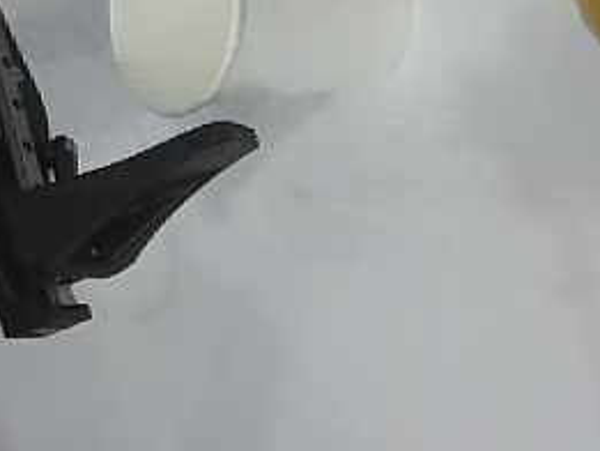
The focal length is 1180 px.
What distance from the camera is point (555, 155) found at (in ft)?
1.179

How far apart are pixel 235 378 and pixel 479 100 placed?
0.182 metres

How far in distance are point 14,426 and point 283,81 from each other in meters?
0.357

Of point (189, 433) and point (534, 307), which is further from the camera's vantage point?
point (189, 433)

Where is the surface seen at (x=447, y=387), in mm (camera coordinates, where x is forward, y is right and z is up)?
(403, 50, -56)

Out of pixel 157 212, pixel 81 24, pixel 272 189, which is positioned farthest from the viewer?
pixel 81 24

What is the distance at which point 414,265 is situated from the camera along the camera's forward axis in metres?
0.411

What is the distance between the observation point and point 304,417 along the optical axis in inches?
18.45

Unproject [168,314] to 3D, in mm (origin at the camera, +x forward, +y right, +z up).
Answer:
(538, -57, -39)

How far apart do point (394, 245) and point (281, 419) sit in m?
0.102

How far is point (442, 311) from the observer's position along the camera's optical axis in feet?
1.320

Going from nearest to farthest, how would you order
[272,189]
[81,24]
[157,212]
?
[157,212] < [272,189] < [81,24]

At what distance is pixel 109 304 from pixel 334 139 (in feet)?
0.609

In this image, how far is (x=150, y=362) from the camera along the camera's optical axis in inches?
21.83

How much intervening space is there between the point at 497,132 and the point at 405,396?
105 mm

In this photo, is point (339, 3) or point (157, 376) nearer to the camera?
point (339, 3)

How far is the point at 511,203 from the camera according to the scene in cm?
37.5

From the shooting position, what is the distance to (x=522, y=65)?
36.6 centimetres

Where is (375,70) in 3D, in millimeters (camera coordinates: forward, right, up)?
(411, 26, 54)

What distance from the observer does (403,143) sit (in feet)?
1.347

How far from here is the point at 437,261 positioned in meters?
0.402

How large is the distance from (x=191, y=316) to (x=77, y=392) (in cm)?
11.7
